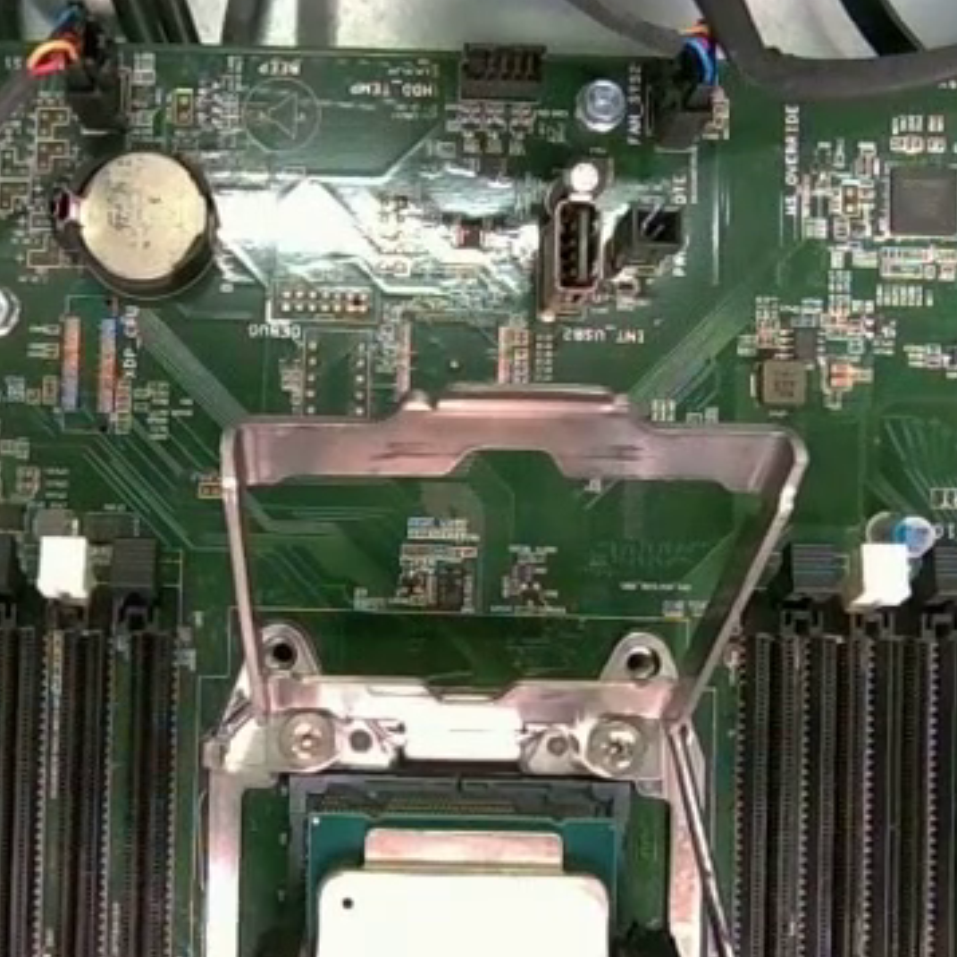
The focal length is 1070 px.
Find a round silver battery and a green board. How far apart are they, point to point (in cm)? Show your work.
Round silver battery: pixel (146, 218), depth ≈ 16.1 cm
Green board: pixel (392, 298), depth ≈ 16.6 cm
Gap across the image ≈ 3.9 cm
Depth gap = 16.6 - 16.1 = 0.5 cm
Distance = √(gap across the image² + depth gap²) = √(3.9² + 0.5²) = 3.9 cm
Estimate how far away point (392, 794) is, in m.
0.158
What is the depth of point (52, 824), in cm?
16.2
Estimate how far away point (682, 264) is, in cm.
16.7
